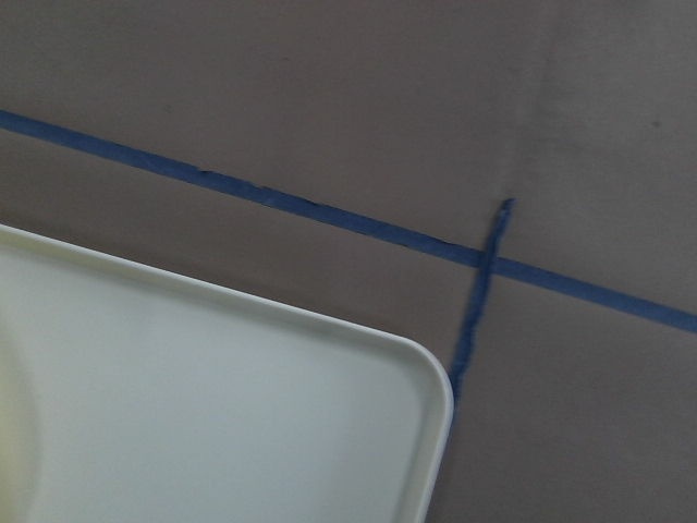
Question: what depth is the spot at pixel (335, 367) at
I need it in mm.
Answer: Around 254 millimetres

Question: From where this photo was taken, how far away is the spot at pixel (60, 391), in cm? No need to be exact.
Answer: Around 25 centimetres

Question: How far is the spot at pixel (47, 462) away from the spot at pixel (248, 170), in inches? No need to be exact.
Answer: Around 7 inches

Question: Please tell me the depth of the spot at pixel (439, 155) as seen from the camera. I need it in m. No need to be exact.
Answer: Around 0.28 metres

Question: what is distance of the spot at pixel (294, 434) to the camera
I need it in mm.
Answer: Around 248 millimetres

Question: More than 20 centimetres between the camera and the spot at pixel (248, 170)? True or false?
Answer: True

